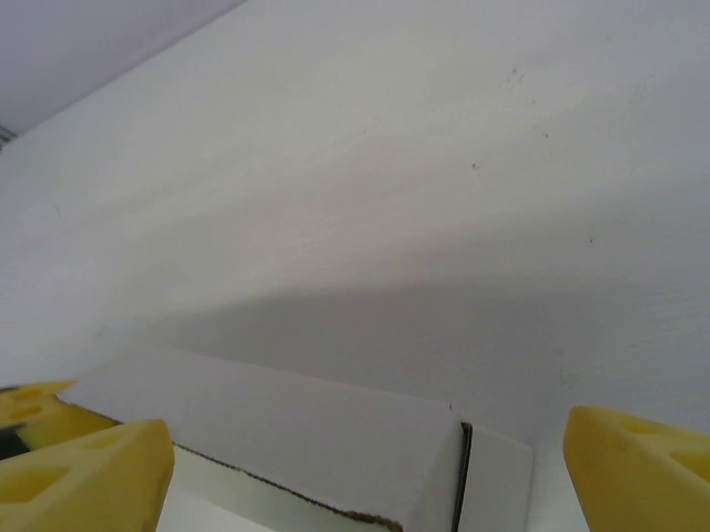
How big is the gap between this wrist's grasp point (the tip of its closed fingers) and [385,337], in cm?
15.7

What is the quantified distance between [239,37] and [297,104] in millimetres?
165

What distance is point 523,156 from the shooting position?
0.254 meters

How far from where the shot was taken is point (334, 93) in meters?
0.355

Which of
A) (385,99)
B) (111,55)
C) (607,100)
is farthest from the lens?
(111,55)

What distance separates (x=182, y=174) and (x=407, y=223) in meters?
0.250

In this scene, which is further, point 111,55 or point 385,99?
point 111,55

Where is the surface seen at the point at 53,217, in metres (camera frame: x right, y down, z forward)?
(-0.355, -0.056, 0.501)

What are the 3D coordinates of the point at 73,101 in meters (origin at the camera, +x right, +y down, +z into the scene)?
(-0.428, -0.248, 0.647)

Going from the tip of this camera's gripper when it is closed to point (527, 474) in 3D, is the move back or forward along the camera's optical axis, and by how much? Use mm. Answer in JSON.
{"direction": "forward", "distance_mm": 91}

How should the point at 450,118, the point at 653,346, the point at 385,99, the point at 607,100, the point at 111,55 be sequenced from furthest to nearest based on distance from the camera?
the point at 111,55 > the point at 385,99 > the point at 450,118 > the point at 607,100 > the point at 653,346

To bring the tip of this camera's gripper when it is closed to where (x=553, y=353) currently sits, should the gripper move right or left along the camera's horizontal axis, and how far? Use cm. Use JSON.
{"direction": "right", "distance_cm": 9.2}

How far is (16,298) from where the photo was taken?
467 millimetres

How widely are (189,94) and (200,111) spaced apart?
0.139 ft

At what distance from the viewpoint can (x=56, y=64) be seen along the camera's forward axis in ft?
1.962

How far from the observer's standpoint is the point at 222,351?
30.2 centimetres

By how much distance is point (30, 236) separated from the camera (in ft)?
1.670

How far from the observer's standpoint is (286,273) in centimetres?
30.3

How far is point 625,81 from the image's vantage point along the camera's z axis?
24.3 cm

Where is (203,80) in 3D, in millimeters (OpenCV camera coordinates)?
(-166, -201, 466)

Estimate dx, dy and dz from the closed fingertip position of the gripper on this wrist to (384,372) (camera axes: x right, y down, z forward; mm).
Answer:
(14, 24, 148)

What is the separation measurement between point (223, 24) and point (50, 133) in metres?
0.317

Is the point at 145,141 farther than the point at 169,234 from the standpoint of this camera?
Yes

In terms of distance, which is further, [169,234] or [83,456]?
[169,234]

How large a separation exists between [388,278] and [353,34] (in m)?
0.238

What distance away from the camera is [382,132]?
0.313 meters
